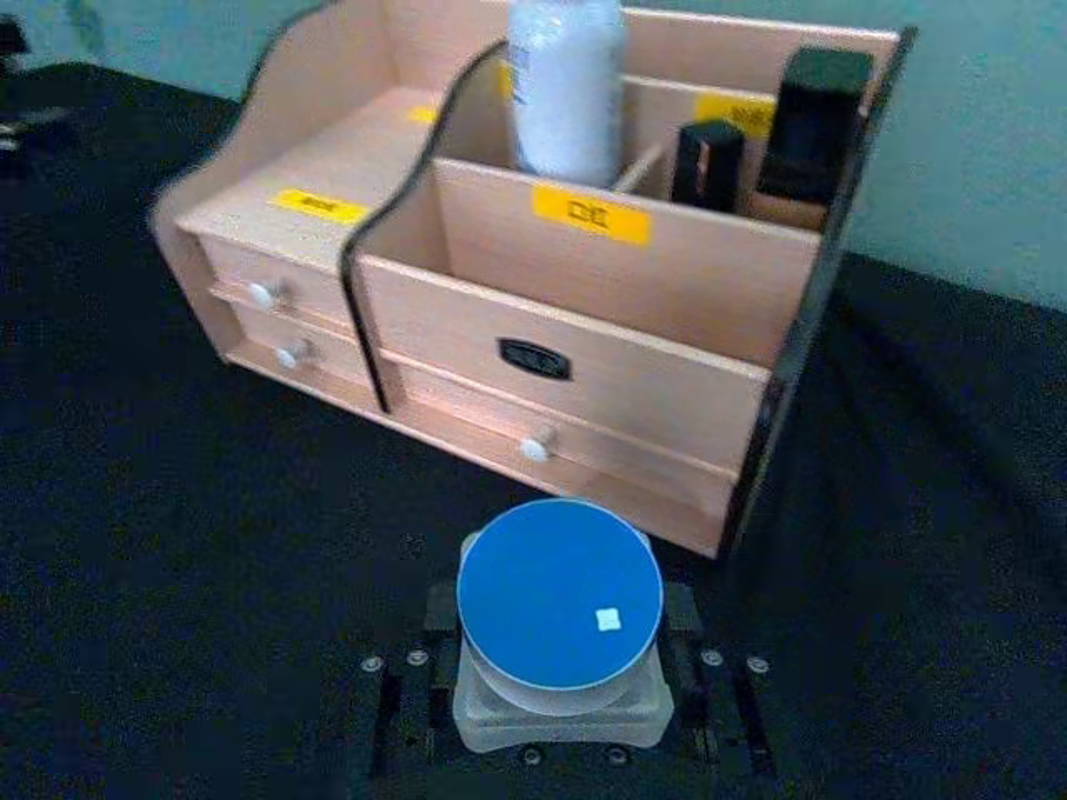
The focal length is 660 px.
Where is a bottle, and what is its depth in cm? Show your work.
Pixel: (569, 42)
Edges: (514, 94), (621, 94)
Size in the image = 621 - 514 = 107 px
True size ≈ 4.1 cm
Distance = focal length * true size / size in the image = 660 * 4.1 / 107 = 25.3 cm
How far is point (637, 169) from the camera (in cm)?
27.2
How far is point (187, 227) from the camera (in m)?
0.30
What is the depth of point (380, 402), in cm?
30.3
